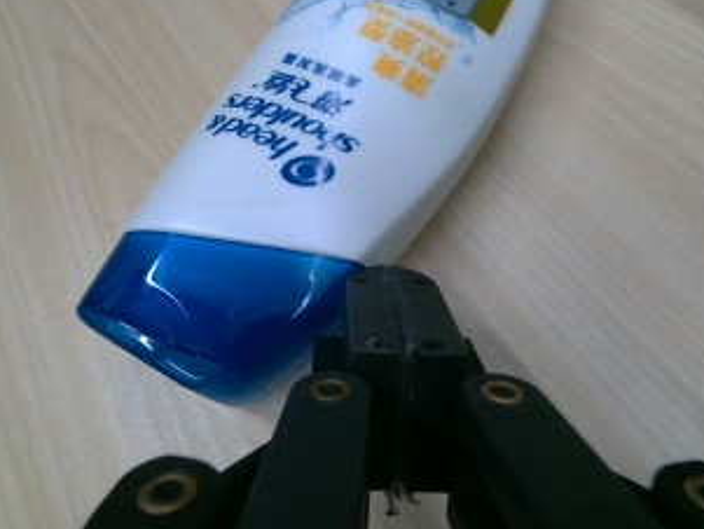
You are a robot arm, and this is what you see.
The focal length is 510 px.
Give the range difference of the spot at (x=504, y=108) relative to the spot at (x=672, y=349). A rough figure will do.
approx. 3 centimetres
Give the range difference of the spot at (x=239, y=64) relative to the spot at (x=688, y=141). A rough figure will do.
approx. 4 centimetres
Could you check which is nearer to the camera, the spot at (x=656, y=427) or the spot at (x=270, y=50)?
the spot at (x=656, y=427)
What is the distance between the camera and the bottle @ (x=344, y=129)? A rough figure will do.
approx. 12 centimetres
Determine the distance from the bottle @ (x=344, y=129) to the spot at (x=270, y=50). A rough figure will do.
approx. 3 centimetres
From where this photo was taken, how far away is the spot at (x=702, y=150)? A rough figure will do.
approx. 13 centimetres
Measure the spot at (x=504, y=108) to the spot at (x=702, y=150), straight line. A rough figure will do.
approx. 5 centimetres
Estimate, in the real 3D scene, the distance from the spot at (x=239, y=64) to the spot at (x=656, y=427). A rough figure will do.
approx. 15 centimetres
